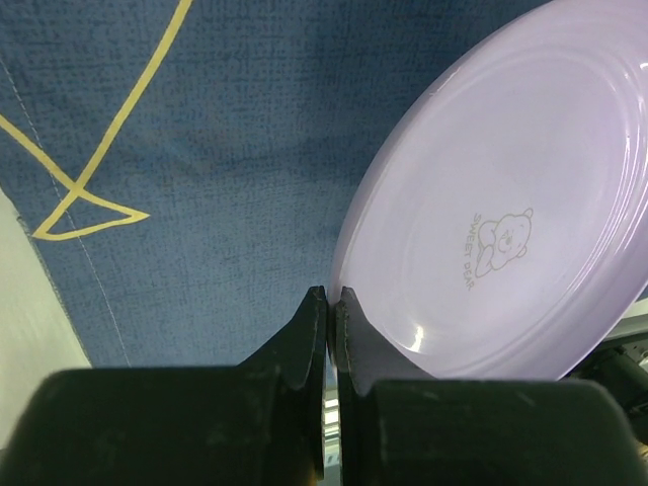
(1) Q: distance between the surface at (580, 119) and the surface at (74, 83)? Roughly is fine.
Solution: 20 cm.
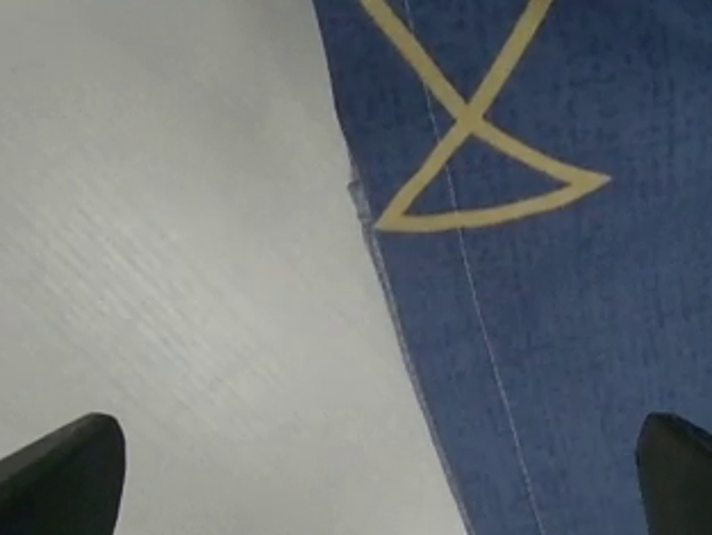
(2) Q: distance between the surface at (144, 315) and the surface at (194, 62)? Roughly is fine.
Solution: 7 cm.
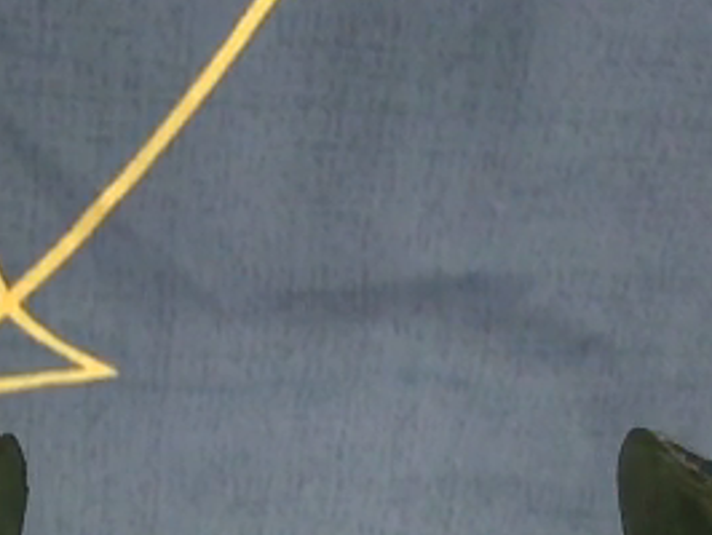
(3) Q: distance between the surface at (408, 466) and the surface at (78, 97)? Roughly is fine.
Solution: 13 cm.
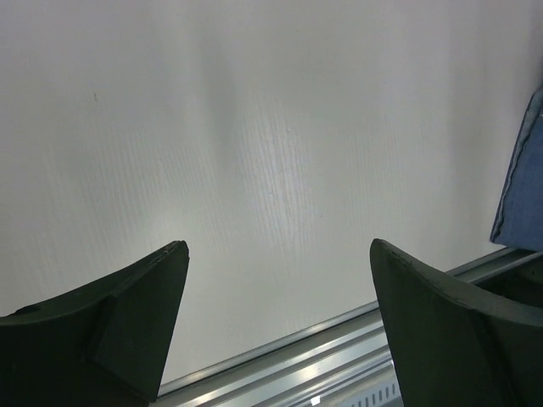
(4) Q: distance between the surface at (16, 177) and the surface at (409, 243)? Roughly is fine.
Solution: 40 cm.
